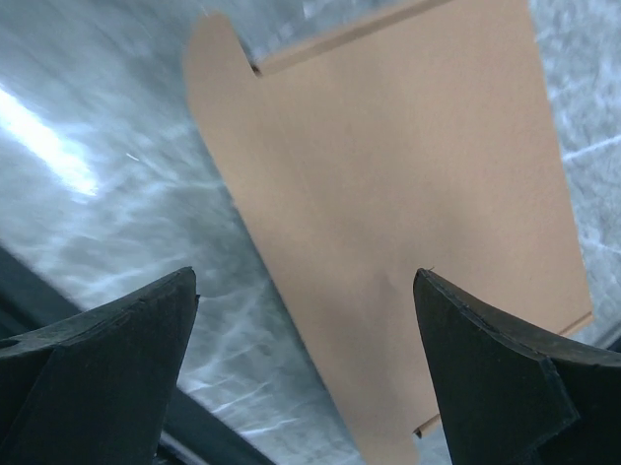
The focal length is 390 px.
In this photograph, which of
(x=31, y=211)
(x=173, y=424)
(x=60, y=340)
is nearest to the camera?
(x=60, y=340)

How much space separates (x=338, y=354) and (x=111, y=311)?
4.43 inches

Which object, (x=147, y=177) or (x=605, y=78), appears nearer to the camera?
(x=147, y=177)

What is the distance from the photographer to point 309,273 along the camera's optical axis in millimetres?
172

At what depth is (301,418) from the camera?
8.63 inches

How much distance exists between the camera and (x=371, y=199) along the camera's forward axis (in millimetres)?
173

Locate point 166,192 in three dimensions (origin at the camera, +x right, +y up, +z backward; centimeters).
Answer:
(-6.6, 1.8, -17.8)

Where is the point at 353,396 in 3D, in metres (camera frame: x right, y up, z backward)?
(0.021, -0.081, -0.191)

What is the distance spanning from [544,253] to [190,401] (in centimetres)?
20.3

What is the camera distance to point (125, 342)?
0.096 meters

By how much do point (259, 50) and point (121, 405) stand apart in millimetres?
153

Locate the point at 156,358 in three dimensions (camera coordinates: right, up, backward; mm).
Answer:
(-45, -37, -113)

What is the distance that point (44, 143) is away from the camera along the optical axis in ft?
0.532

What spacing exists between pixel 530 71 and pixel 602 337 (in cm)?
21.0

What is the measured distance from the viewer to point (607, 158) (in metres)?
0.248

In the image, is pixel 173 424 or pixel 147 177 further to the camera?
pixel 173 424

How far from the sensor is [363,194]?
0.563ft

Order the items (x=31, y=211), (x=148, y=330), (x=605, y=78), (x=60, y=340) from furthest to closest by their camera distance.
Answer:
(x=605, y=78), (x=31, y=211), (x=148, y=330), (x=60, y=340)

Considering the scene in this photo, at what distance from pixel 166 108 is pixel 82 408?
131 millimetres

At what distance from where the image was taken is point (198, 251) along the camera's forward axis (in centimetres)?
18.7

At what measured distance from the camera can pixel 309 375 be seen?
21.6 centimetres

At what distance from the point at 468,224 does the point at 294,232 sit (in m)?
0.087

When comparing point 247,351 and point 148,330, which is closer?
point 148,330
